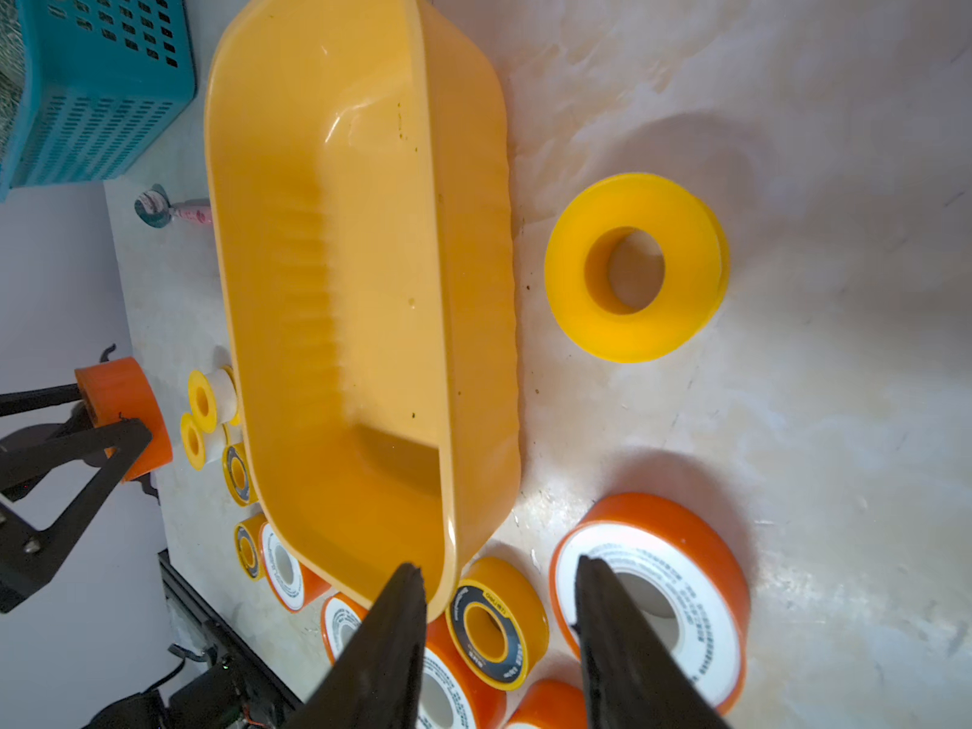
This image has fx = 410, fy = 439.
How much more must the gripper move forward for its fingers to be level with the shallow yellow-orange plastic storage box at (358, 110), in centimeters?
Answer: Roughly 20.2 centimeters ahead of the tips.
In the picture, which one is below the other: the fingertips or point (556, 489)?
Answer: The fingertips appear below point (556, 489) in the picture.
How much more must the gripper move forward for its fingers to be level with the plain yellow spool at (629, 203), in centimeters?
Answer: Roughly 7.6 centimeters ahead of the tips.
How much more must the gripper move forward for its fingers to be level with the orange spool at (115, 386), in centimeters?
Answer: Roughly 14.2 centimeters ahead of the tips.
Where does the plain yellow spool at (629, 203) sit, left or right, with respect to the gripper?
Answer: It's right for the plain yellow spool at (629, 203).
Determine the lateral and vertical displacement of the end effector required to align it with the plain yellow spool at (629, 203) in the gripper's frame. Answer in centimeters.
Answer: It's 4.0 centimeters to the right and 6.9 centimeters up.
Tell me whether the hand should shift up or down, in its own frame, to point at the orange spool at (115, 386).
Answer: In the gripper's own frame, the vertical direction toward the orange spool at (115, 386) is down.
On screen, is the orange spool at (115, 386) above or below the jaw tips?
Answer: In the picture, the orange spool at (115, 386) is above the jaw tips.
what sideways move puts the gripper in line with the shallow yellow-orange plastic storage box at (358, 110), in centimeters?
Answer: Probably 8.4 centimeters to the left.
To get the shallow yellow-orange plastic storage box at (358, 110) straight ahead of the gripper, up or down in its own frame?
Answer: You'd move up.
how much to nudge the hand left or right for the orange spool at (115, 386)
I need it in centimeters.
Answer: 23.0 centimeters to the left, more or less.
